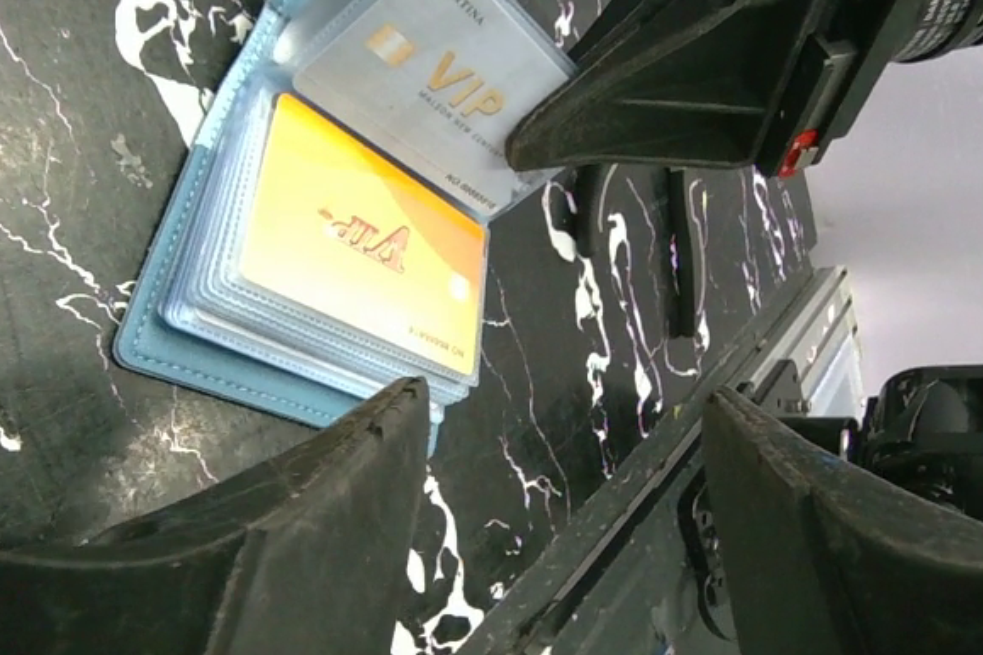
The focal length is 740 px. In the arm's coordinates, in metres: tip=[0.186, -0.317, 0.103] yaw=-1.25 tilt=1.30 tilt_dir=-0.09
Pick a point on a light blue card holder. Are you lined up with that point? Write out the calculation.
Light blue card holder: at (279, 389)
Going straight down, the gripper lands at: (286, 414)
Gap right in the image: about -0.003 m
Gap up in the image: about 0.006 m
Image right, in the arm's axes = (cos(yaw), sin(yaw)) = (cos(-1.25), sin(-1.25)) = (0.315, -0.949)
Image up, in the arm's axes = (-sin(yaw), cos(yaw)) = (0.949, 0.315)
Move = gap right * image right + gap up * image up = -0.003 * (0.315, -0.949) + 0.006 * (0.949, 0.315) = (0.005, 0.005) m
Target = tip + move = (0.186, -0.317) + (0.005, 0.005) = (0.191, -0.312) m
Distance to move = sqrt(0.005^2 + 0.005^2) = 0.007 m
Lined up (within 0.02 m)? 0.007 < 0.02, so yes
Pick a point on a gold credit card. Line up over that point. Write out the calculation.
Gold credit card: at (364, 250)
Going straight down, the gripper lands at: (286, 414)
Gap right in the image: about 0.009 m
Gap up in the image: about 0.046 m
Image right, in the arm's axes = (cos(yaw), sin(yaw)) = (cos(-1.25), sin(-1.25)) = (0.315, -0.949)
Image up, in the arm's axes = (-sin(yaw), cos(yaw)) = (0.949, 0.315)
Move = gap right * image right + gap up * image up = 0.009 * (0.315, -0.949) + 0.046 * (0.949, 0.315) = (0.046, 0.006) m
Target = tip + move = (0.186, -0.317) + (0.046, 0.006) = (0.232, -0.311) m
Distance to move = sqrt(0.046^2 + 0.006^2) = 0.046 m
Lined up before the move (within 0.02 m)? 0.046 >= 0.02, so no
